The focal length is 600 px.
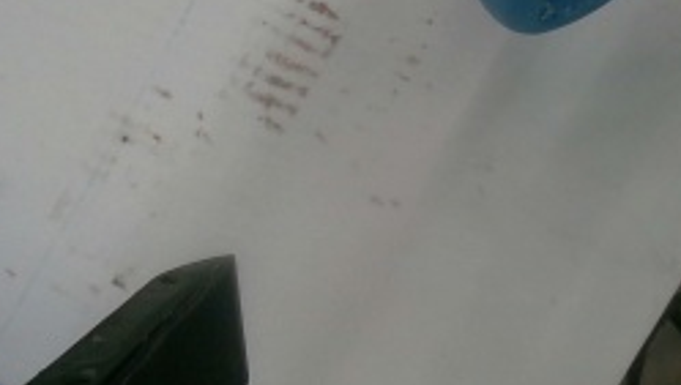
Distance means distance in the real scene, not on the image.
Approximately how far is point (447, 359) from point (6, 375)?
235mm

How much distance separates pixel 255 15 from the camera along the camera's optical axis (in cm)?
33.4

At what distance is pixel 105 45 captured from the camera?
0.34 meters

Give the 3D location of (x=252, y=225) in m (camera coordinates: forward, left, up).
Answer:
(0.325, 0.045, -0.018)

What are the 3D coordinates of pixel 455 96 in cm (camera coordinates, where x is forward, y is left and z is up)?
(31.7, -6.2, 5.1)

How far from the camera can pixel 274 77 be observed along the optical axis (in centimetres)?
33.0

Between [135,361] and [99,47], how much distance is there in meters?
0.31

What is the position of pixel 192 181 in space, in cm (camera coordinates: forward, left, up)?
(33.1, 7.7, 0.5)

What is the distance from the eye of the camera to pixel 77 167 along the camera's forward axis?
34.0cm

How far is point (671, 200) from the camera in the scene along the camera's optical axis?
0.30 meters

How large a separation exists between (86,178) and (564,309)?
10.42 inches

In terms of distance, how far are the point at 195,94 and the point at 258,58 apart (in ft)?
0.13

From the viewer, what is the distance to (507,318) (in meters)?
0.30

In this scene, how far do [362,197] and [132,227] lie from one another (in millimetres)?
123

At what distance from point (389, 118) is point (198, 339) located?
0.25m

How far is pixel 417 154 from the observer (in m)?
0.32

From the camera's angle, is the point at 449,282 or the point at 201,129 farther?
the point at 201,129

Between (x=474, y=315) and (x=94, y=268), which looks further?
(x=94, y=268)

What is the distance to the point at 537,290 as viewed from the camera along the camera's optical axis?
30.3 cm

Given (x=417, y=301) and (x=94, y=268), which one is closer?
(x=417, y=301)

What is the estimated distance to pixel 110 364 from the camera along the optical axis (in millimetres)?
69
